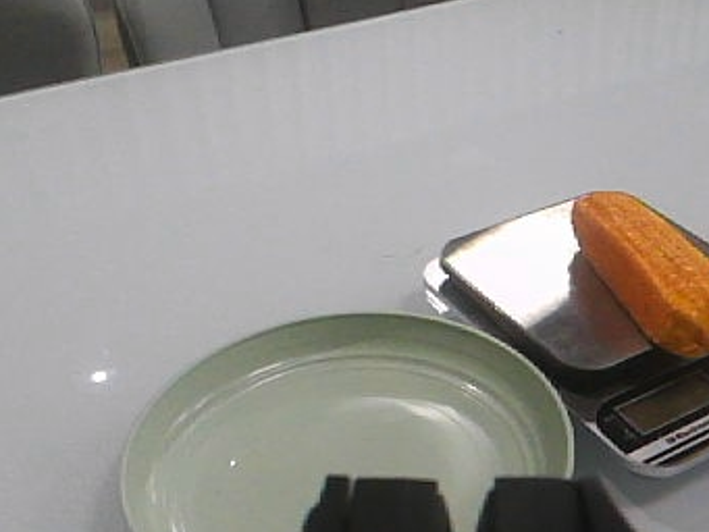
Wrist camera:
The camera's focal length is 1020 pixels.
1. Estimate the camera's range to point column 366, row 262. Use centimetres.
63.4
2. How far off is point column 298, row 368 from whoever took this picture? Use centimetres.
52.7
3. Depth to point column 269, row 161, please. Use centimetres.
76.3
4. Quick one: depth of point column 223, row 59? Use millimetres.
942
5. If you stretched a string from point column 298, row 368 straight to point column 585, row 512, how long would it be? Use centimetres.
42.9
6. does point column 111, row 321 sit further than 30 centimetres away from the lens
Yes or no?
Yes
